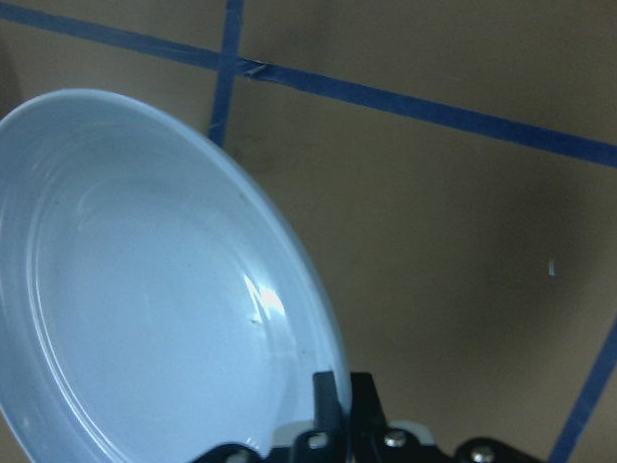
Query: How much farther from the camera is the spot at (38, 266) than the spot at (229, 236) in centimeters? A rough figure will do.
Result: 5 centimeters.
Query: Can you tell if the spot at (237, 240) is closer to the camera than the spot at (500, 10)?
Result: Yep.
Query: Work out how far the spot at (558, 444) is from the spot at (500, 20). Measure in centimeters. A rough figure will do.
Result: 23 centimeters.
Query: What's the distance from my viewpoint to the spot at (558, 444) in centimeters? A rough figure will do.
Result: 26 centimeters.
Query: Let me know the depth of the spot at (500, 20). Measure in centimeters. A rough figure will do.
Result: 22 centimeters.
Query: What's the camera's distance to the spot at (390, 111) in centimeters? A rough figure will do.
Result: 24 centimeters.
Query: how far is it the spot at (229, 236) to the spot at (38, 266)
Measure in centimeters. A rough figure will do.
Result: 10 centimeters.
